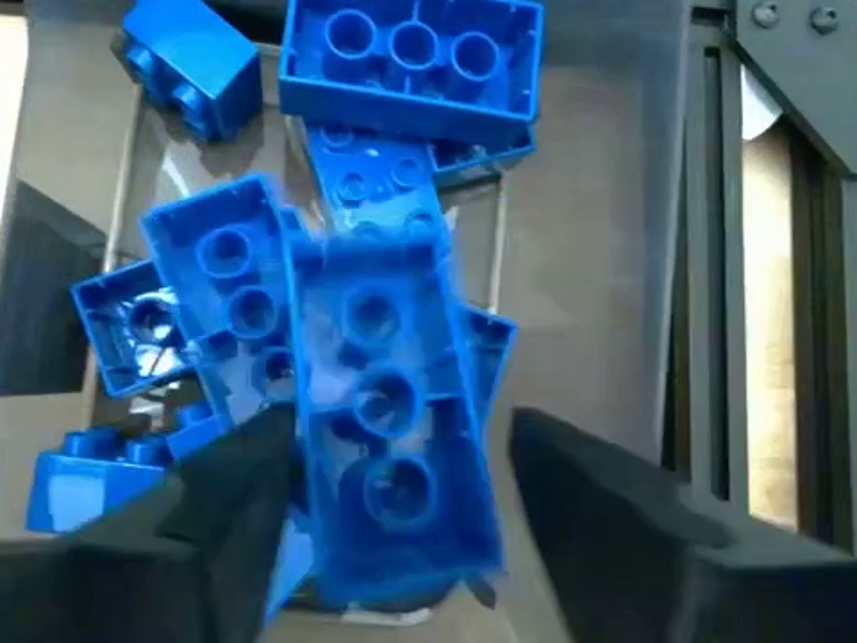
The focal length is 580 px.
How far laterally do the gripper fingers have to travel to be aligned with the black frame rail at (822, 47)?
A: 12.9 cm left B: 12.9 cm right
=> B
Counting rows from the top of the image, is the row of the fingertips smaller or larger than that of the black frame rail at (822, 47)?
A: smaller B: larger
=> B
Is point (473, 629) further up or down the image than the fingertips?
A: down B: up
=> A
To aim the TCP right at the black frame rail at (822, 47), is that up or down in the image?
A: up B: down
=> A
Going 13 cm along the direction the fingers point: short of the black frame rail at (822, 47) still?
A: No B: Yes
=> A
